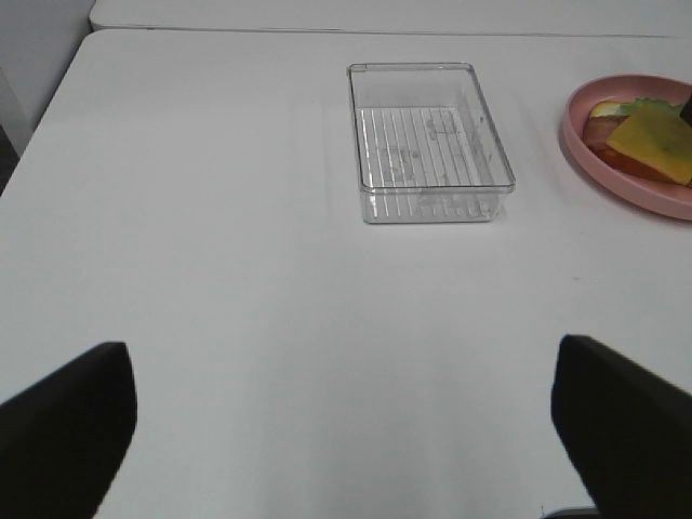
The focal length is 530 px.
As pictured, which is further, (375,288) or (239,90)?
(239,90)

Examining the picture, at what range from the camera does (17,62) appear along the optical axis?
0.540 meters

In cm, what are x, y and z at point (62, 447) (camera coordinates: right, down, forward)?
(-4.8, 3.6, 9.2)

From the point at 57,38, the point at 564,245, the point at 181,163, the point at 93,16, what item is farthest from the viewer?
the point at 93,16

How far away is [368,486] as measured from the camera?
0.339 m

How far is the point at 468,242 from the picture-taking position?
0.475 metres

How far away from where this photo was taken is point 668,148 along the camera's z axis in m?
0.519

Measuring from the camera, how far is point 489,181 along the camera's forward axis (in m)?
0.515

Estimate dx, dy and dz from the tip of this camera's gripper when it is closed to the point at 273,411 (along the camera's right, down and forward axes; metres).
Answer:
(-0.049, 0.089, 0.247)

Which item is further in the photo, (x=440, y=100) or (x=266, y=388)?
(x=440, y=100)

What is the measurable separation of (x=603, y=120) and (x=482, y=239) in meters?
0.200

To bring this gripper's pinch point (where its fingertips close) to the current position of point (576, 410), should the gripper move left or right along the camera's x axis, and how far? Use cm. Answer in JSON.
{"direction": "right", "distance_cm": 4.8}

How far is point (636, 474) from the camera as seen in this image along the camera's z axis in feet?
0.304

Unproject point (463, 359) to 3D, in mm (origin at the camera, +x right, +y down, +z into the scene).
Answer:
(89, 93, 400)

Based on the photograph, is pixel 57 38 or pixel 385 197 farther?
pixel 57 38

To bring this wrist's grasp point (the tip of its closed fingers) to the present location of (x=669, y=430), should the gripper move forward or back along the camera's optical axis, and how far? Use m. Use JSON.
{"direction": "back", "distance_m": 0.037}

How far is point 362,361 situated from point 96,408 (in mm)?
305

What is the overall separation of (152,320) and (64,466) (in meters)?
0.334

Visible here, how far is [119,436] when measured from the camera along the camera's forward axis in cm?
11.2

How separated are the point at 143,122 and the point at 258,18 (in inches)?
9.68

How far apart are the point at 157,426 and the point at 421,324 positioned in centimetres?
20.2

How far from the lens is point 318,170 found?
20.84 inches

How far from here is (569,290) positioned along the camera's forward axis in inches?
17.55

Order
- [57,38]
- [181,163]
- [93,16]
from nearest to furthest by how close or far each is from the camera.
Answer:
[181,163] → [57,38] → [93,16]

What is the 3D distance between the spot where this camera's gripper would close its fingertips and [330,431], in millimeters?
260

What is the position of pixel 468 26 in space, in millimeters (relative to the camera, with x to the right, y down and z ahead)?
(168, -280, 720)

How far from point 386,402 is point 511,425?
0.284 feet
